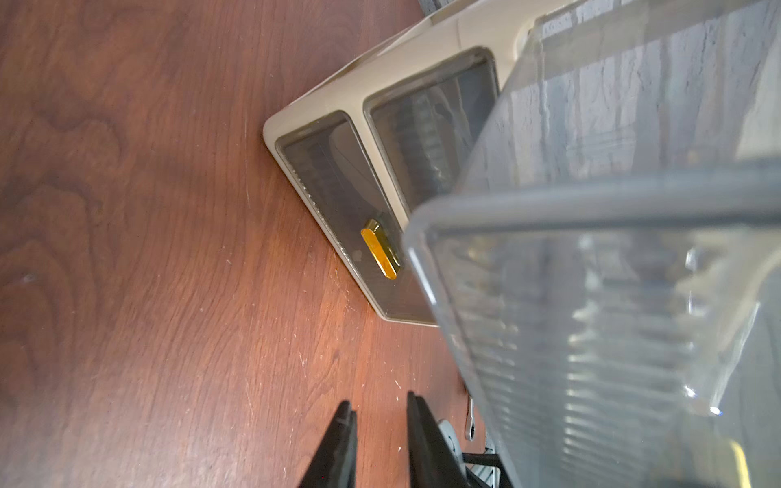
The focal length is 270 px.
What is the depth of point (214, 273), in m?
0.162
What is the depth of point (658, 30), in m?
0.068
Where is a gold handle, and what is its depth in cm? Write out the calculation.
Location: (380, 254)
Endpoints: (366, 222), (397, 277)
Size in the image = sqrt((397 - 366)**2 + (277 - 222)**2) = 63 px
True size ~ 4.9 cm
Depth = focal length * true size / size in the image = 270 * 4.9 / 63 = 21.0 cm
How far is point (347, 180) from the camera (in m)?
0.178
